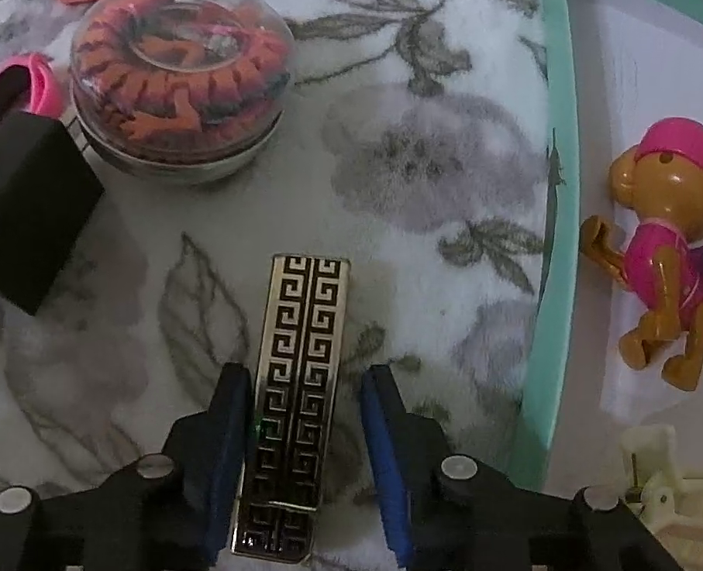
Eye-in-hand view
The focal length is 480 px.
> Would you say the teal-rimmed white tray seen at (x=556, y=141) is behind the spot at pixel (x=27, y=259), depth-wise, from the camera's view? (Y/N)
Y
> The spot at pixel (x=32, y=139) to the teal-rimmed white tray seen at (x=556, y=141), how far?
16.0 centimeters
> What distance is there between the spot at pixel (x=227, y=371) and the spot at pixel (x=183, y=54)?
9.0 centimeters
